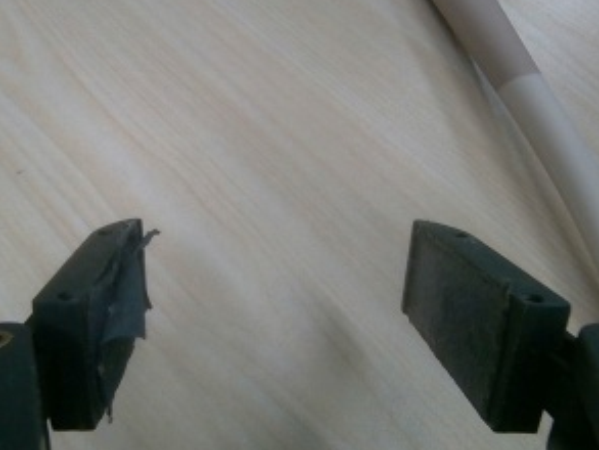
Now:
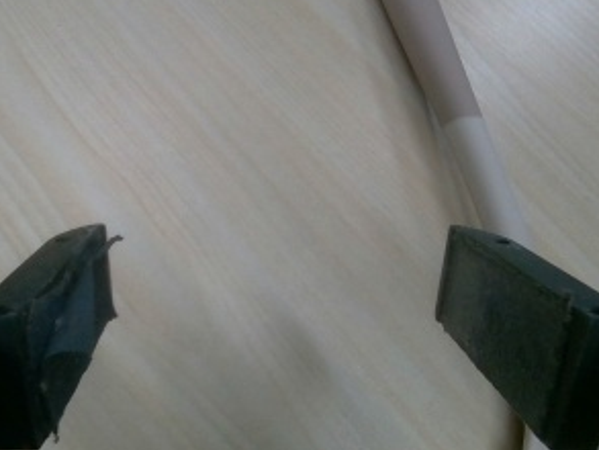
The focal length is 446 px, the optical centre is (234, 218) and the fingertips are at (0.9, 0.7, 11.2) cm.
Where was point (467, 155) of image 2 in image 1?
[528, 116]
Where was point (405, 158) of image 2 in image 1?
[460, 126]
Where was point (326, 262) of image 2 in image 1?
[389, 238]
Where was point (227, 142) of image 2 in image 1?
[273, 125]
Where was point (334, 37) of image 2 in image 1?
[370, 15]
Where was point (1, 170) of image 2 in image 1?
[50, 169]
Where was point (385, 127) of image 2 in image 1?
[435, 98]
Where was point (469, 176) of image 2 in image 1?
[532, 138]
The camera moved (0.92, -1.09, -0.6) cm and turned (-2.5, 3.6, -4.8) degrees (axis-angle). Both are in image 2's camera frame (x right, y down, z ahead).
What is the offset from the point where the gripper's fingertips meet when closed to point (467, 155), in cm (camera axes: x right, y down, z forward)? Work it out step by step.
Match in image 1: (528, 116)
Lens distortion: small
With the camera's turn undone = (528, 116) rotated by (2.5, -3.6, 4.8) degrees = (500, 123)
Parallax in x = 500 − 467 = 33 px
Pixels from centre = 500 − 234 = 266 px
Depth = (focal length × move right − pixels from centre × move ahead) ÷ parallax = (446 × 0.92 − 266 × (-0.6)) ÷ 33 = (410.32 − (-159.6)) ÷ 33 = 569.92 ÷ 33 = 17.3 cm
Right of the camera = (x − centre x) × depth ÷ focal length = (467 − 234) × 17.3 ÷ 446 = 9.0 cm
Down from the camera = (y − centre y) × depth ÷ focal length = (155 − 218) × 17.3 ÷ 446 = -2.4 cm
Offset = (right, down, depth) − fingertips = (9.0, -2.4, 17.3) − (0.9, 0.7, 11.2) = (8.1, -3.1, 6.1) cm
Between the fingers? no
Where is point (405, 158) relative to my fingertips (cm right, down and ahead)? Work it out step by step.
Match in image 1: (460, 126)
Lens distortion: small
With the camera's turn undone = (460, 126) rotated by (2.5, -3.6, 4.8) degrees = (435, 126)
Parallax in y = 126 − 158 = -32 px
Pixels from centre = 126 − 218 = -92 px
Depth = (focal length × move down − pixels from centre × move ahead) ÷ parallax = (446 × (-1.09) − (-92) × (-0.6)) ÷ (-32) = (-486.14 − 55.2) ÷ (-32) = -541.34 ÷ (-32) = 16.9 cm
Right of the camera = (x − centre x) × depth ÷ focal length = (405 − 234) × 16.9 ÷ 446 = 6.5 cm
Down from the camera = (y − centre y) × depth ÷ focal length = (158 − 218) × 16.9 ÷ 446 = -2.3 cm
Offset = (right, down, depth) − fingertips = (6.5, -2.3, 16.9) − (0.9, 0.7, 11.2) = (5.6, -3.0, 5.7) cm
Between the fingers? no
